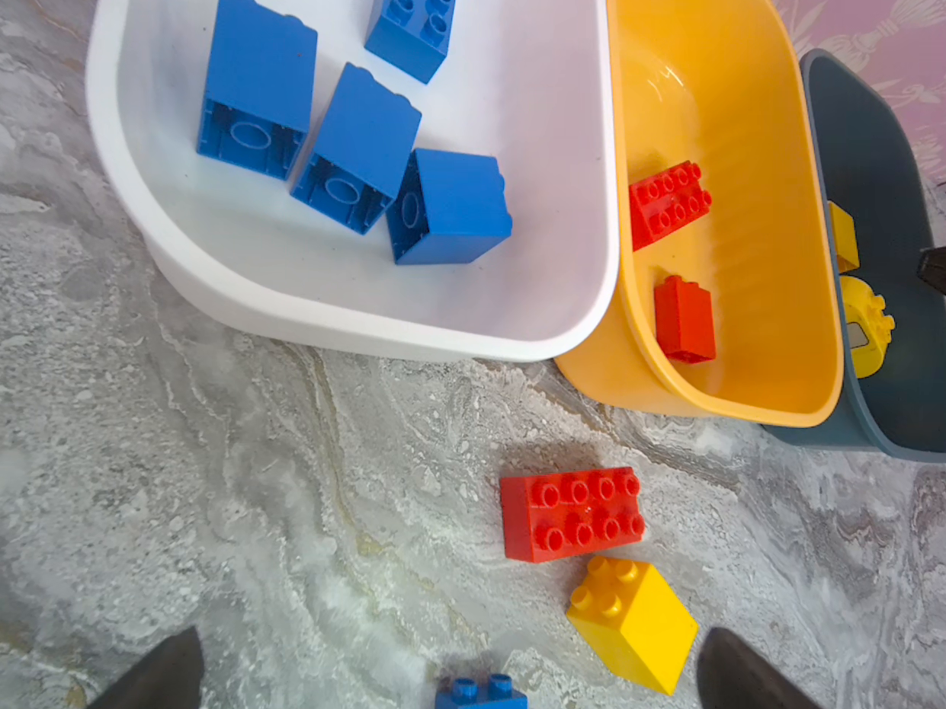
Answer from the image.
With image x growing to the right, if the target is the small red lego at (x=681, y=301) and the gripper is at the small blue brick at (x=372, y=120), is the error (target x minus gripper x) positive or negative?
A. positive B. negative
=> A
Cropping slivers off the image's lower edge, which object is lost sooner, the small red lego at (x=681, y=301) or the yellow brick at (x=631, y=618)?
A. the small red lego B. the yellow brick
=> B
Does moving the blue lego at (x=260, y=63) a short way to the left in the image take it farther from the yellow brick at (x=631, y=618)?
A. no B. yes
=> B
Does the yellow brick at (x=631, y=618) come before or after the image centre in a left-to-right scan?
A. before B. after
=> B
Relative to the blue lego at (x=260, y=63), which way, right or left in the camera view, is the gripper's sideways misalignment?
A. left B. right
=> B
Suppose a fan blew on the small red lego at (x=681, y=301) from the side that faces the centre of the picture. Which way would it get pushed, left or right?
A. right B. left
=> A
